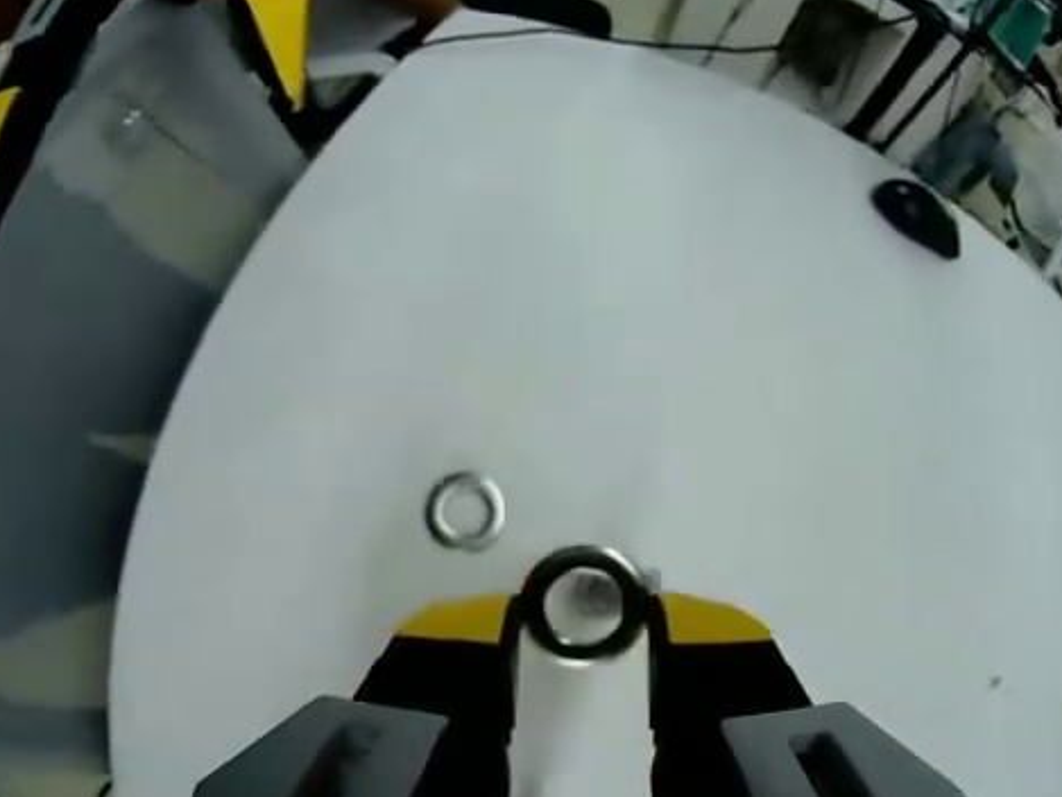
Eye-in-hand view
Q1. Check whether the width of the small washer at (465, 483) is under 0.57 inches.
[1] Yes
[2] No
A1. [2] No

